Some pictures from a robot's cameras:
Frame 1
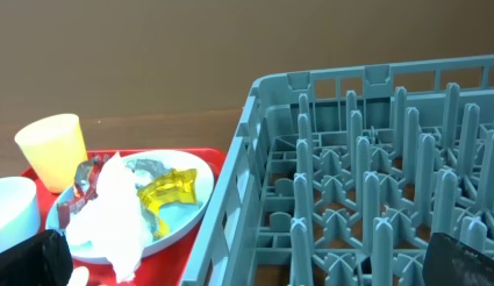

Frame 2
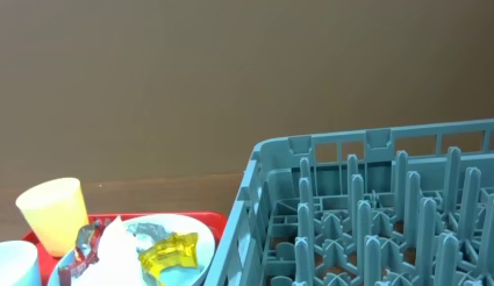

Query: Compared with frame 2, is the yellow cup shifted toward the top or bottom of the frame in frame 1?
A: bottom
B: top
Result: B
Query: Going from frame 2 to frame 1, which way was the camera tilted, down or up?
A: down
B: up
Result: A
